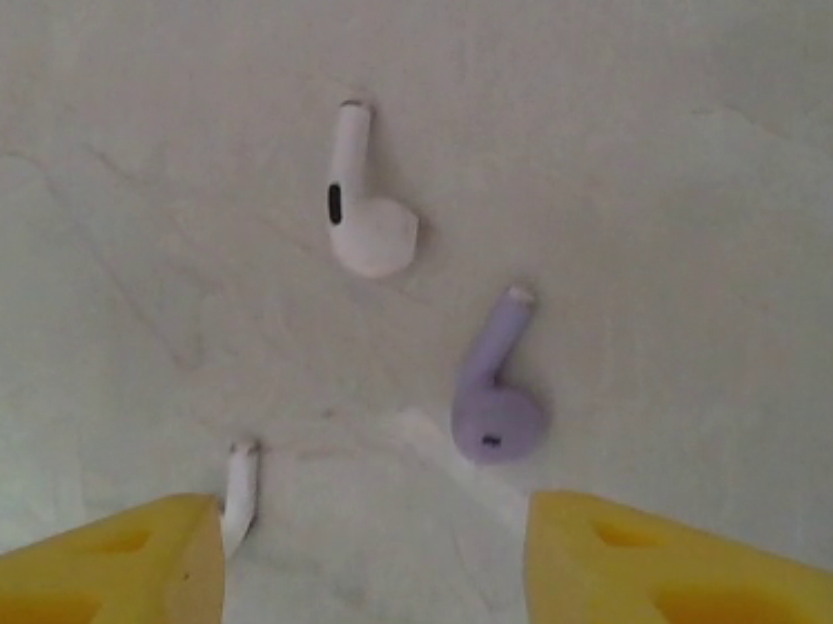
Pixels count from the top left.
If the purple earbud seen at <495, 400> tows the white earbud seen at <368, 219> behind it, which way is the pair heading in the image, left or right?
right

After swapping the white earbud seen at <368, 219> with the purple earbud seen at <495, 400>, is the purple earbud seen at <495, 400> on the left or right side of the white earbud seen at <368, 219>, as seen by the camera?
left

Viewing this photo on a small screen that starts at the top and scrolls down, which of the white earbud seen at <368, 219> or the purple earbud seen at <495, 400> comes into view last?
the purple earbud

